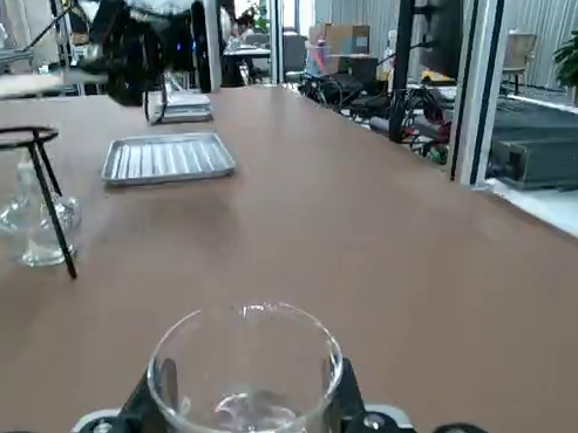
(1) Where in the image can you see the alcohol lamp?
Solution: (20, 217)
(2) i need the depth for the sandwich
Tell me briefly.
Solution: I don't see a sandwich.
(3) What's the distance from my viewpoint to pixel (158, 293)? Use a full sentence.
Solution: As far as I can tell, pixel (158, 293) is 0.391 m from the camera.
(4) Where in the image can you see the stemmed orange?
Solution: I don't see a stemmed orange.
